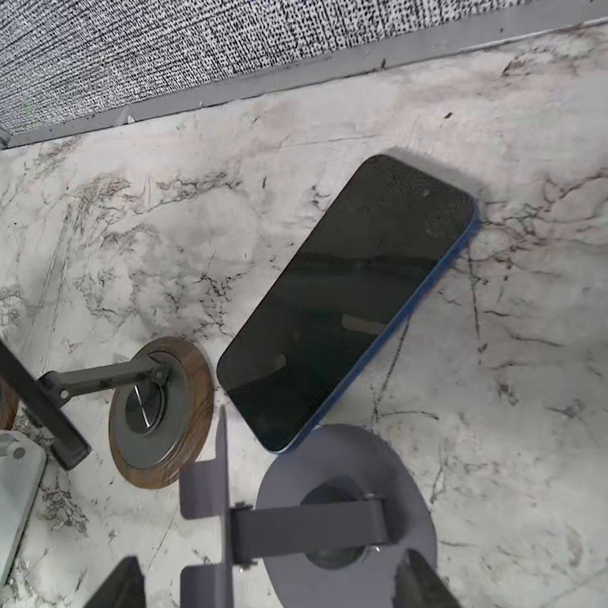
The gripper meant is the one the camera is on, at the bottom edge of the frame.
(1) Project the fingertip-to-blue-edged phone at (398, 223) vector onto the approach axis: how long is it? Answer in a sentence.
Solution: Along the gripper's pointing direction, the blue-edged phone lies ahead of the fingertips by 14.0 centimeters.
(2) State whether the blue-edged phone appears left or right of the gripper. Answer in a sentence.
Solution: Relative to the end effector, the blue-edged phone falls on the right.
